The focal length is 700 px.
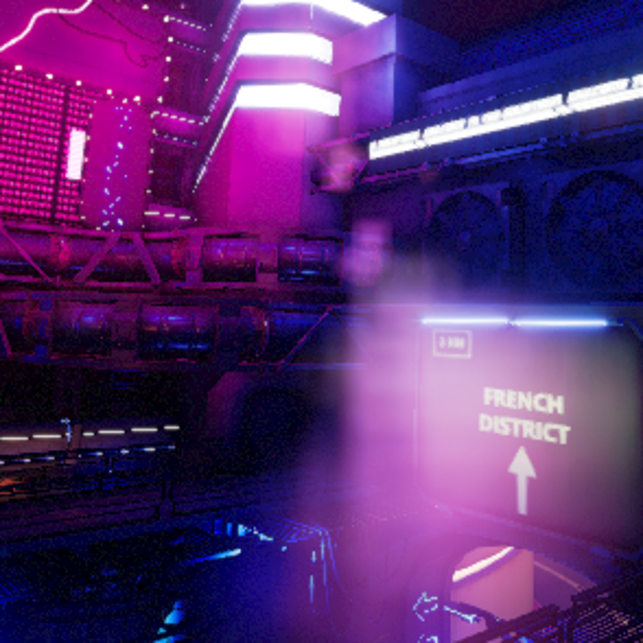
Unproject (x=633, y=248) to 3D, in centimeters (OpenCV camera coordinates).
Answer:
(943, -229, 2064)

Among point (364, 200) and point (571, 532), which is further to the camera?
point (364, 200)

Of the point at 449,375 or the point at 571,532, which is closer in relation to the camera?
the point at 571,532

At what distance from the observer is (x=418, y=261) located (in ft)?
92.2

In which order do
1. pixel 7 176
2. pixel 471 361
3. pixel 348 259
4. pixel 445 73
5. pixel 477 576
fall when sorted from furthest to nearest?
pixel 477 576 > pixel 445 73 > pixel 7 176 > pixel 348 259 > pixel 471 361

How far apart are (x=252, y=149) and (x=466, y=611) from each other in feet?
72.9

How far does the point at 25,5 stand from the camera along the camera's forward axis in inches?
1053

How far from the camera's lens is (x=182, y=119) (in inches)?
1268

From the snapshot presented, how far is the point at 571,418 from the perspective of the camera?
1878 cm

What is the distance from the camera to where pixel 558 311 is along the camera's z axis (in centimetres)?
1937

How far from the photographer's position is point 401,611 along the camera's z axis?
91.4 feet

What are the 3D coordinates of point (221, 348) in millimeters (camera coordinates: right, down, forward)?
(-2909, 643, 21351)

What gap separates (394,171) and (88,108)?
13075 millimetres

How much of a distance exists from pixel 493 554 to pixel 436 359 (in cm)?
1384

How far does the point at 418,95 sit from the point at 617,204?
11179mm

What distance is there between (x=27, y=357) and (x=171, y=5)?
19648 millimetres

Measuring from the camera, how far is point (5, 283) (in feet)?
95.2

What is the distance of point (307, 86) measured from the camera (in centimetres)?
3089

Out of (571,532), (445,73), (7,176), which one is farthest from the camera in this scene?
(445,73)

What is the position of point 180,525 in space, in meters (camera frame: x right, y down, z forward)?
(-3.63, 5.12, 19.66)

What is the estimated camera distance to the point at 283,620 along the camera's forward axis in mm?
28220

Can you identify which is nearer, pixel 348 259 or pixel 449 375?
pixel 449 375

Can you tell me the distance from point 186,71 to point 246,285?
14822mm
